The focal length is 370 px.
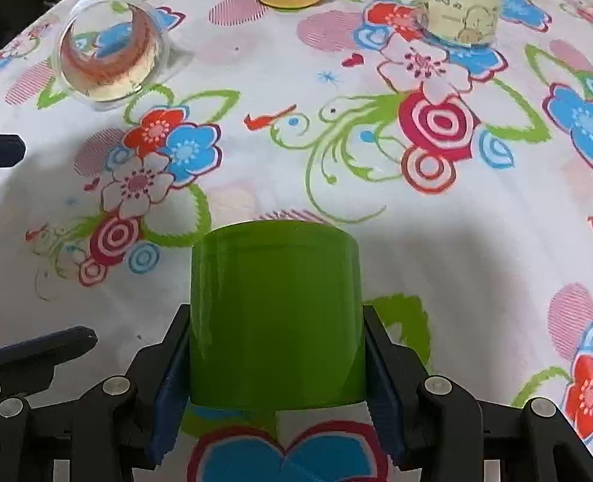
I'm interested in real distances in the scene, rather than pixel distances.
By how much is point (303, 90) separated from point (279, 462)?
0.631 ft

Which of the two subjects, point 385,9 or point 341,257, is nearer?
point 341,257

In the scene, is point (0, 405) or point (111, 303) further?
point (111, 303)

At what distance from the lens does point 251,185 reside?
0.575ft

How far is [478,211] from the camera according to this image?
164 millimetres

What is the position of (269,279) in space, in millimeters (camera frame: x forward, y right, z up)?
(90, -7, -10)

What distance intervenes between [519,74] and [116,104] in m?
0.287

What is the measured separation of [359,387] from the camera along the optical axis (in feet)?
0.299

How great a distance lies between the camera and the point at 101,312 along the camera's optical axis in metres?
0.147

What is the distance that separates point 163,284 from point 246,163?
0.240 feet

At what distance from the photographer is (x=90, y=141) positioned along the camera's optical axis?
198 millimetres

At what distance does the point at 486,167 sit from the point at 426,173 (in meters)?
0.037

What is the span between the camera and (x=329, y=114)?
19.5 centimetres

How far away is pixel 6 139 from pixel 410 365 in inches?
7.60

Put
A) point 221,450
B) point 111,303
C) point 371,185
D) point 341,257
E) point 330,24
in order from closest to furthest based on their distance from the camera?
1. point 341,257
2. point 221,450
3. point 111,303
4. point 371,185
5. point 330,24

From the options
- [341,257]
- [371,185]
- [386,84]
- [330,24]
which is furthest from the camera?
[330,24]

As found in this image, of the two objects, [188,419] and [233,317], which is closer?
[233,317]

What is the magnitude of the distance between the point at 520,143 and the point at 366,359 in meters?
0.168

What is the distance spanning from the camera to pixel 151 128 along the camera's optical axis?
199 millimetres

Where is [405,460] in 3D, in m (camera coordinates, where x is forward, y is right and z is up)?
(0.066, 0.024, -0.047)

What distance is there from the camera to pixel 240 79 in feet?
0.703

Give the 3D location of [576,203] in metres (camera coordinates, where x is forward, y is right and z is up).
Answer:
(0.163, 0.158, 0.018)

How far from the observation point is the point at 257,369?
0.084m
